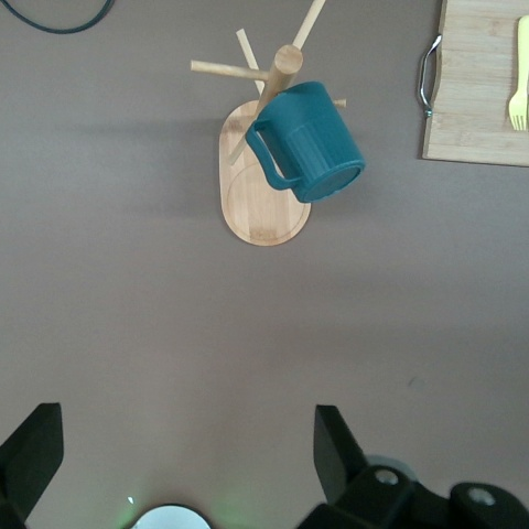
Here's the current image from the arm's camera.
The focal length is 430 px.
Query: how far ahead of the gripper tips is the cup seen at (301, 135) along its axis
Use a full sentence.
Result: The forward offset of the cup seen at (301, 135) from the gripper's fingertips along the approach axis is 26.6 cm.
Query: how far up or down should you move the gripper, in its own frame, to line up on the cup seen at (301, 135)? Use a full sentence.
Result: For the arm to point straight at the cup seen at (301, 135), its up/down shift in the gripper's own frame is 17.0 cm up.
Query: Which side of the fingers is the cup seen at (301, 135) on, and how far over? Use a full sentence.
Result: The lateral offset of the cup seen at (301, 135) from the gripper fingertips is 9.4 cm right.
